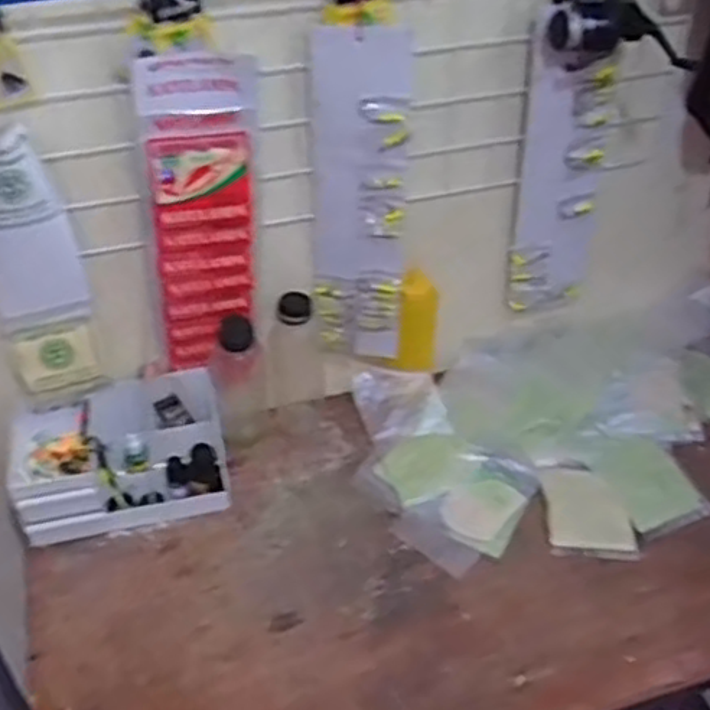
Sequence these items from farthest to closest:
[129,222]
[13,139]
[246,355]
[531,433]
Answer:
[531,433], [246,355], [129,222], [13,139]

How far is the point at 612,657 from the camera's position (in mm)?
898

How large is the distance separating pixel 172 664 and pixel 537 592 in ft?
1.29

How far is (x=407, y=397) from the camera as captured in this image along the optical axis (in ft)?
3.61

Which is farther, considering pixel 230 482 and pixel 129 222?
pixel 230 482

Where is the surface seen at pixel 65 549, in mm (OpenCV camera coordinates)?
(-325, 218, 987)

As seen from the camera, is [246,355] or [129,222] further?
[246,355]

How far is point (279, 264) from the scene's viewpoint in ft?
3.24

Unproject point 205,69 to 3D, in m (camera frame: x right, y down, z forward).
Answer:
(-0.138, -0.263, 0.807)

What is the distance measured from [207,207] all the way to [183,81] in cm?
13.6

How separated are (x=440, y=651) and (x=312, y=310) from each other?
405mm

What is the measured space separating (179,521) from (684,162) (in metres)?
0.75

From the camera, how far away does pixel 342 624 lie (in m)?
0.91

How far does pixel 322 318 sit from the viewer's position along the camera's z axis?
1.05 metres

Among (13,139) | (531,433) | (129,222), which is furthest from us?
(531,433)

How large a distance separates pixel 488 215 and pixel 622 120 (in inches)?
7.32

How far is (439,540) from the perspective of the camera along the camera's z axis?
997 millimetres

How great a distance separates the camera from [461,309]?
1130 mm

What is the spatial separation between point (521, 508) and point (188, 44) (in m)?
0.61

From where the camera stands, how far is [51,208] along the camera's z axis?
2.754 ft

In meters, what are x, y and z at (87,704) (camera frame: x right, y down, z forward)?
(-0.259, 0.339, 0.853)

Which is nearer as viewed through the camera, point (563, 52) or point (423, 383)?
point (563, 52)

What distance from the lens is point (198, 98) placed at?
32.60 inches
